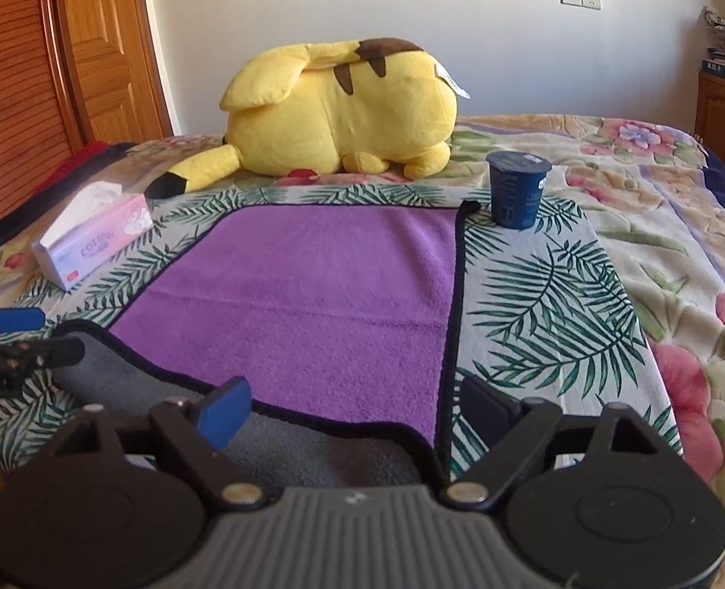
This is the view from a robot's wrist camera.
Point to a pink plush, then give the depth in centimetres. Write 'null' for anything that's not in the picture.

null

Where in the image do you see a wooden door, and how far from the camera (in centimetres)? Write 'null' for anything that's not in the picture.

<96, 44>, 108.1 cm

